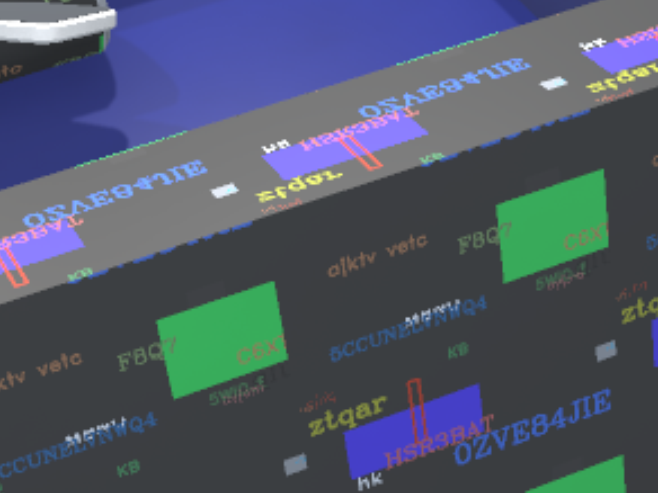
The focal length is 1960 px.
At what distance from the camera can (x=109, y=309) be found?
497 millimetres

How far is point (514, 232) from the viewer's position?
53.8 cm

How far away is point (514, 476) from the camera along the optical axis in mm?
576

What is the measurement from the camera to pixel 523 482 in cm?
57.9

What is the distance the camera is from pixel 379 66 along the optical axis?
2.870ft

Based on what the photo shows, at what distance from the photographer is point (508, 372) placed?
55.8cm

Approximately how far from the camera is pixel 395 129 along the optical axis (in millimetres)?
535

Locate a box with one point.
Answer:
[445, 354]

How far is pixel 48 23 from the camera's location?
787 millimetres
